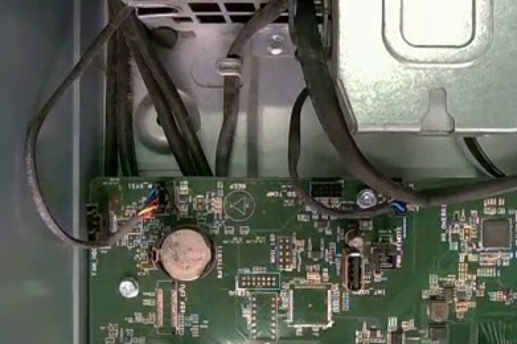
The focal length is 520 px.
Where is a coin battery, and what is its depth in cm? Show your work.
Pixel: (184, 253)
Edges: (166, 235), (204, 273)
Span in the image = sqrt((204 - 166)^2 + (273 - 235)^2) = 54 px
Actual span: about 2.1 cm
Distance = focal length * actual span / span in the image = 520 * 2.1 / 54 = 20.2 cm
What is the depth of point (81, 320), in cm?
20.5
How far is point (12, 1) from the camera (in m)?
0.16
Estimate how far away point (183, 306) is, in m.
0.21
